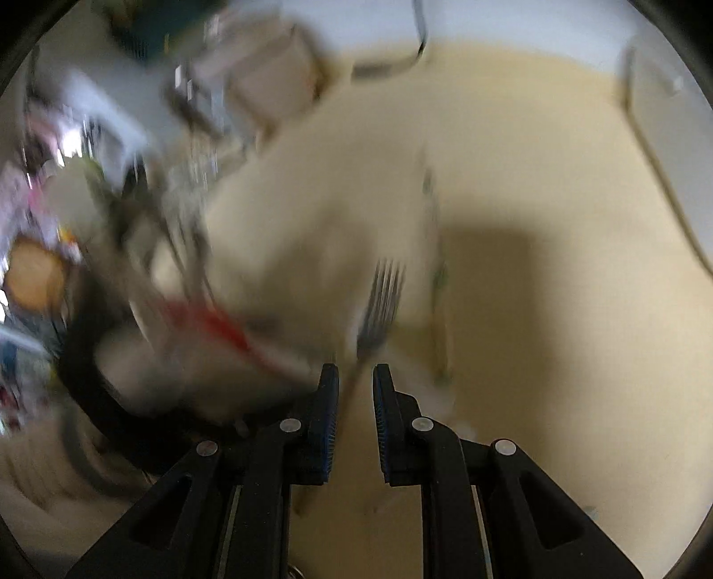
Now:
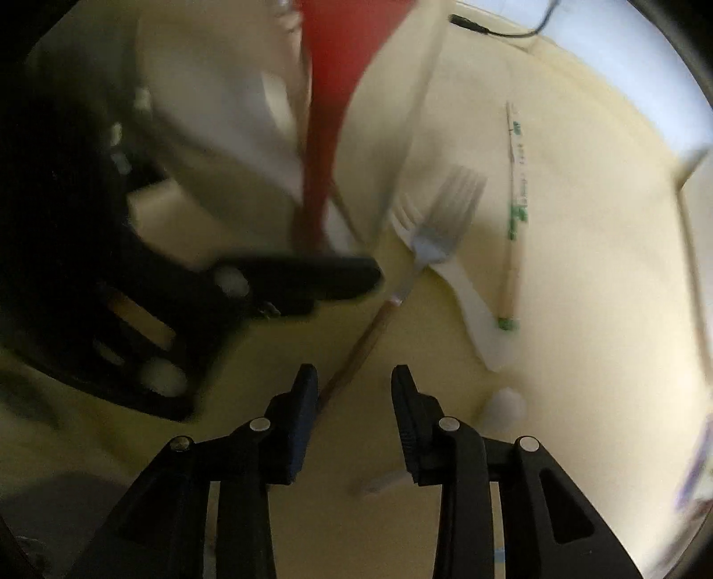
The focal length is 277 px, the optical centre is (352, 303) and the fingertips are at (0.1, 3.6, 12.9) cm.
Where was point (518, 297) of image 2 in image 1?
[449, 351]
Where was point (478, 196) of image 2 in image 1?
[401, 283]
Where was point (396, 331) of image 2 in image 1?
[358, 405]
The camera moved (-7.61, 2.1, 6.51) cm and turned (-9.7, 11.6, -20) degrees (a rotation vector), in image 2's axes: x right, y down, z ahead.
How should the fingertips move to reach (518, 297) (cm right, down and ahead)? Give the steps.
Match in image 1: (449, 351)
Lens distortion: too large to triangulate
Depth by eye: about 14.0 cm
Right of the camera: about 9.6 cm
Down from the camera: about -0.4 cm
From the fingertips = (right, down, depth) - fingertips = (9.6, -0.4, 14.0) - (0.1, 3.6, 12.9) = (9.5, -4.0, 1.1) cm
Between the fingers? no
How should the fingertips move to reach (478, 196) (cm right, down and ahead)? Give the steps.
Match in image 1: (401, 283)
Lens distortion: too large to triangulate
Depth by eye: about 15.7 cm
Right of the camera: about 8.2 cm
Down from the camera: about -7.0 cm
From the fingertips = (right, down, depth) - fingertips = (8.2, -7.0, 15.7) - (0.1, 3.6, 12.9) = (8.1, -10.6, 2.8) cm
Between the fingers? no
